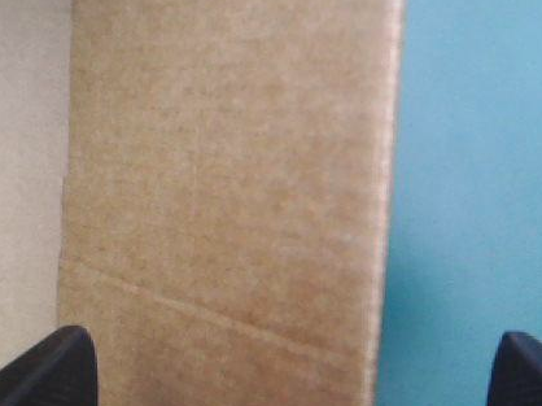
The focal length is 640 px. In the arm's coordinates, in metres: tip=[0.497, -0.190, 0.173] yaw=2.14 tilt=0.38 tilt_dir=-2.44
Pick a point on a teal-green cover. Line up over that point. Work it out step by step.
Teal-green cover: at (523, 230)
Where the gripper would land: (293, 374)
Gap right in the image ≈ 0.069 m
Gap up in the image ≈ 0.027 m
Image right, in the arm's axes = (cos(yaw), sin(yaw)) = (cos(2.14), sin(2.14)) = (-0.539, 0.842)
Image up, in the arm's axes = (-sin(yaw), cos(yaw)) = (-0.842, -0.539)
Move = gap right × image right + gap up × image up = 0.069 × (-0.539, 0.842) + 0.027 × (-0.842, -0.539) = (-0.060, 0.044) m
Goal = tip + move = (0.497, -0.190) + (-0.060, 0.044) = (0.437, -0.146) m
Distance to move = √((-0.060)² + 0.044²) = 0.074 m
Already lined up (within 0.02 m)? 0.074 ≥ 0.02, so no
